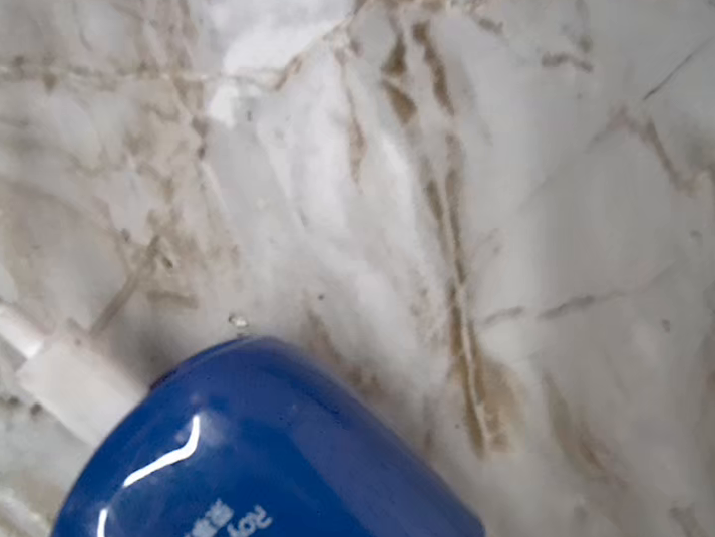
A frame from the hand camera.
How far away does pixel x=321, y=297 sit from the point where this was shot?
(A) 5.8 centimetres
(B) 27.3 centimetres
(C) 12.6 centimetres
(C) 12.6 centimetres
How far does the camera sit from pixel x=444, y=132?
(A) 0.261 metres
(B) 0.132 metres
(B) 0.132 metres
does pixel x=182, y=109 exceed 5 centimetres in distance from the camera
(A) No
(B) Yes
(B) Yes
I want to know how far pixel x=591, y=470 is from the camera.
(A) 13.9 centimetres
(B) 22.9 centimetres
(A) 13.9 centimetres
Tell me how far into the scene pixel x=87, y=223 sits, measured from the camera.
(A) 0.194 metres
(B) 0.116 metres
(B) 0.116 metres
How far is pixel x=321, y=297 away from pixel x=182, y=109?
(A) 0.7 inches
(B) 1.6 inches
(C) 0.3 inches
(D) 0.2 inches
(B) 1.6 inches
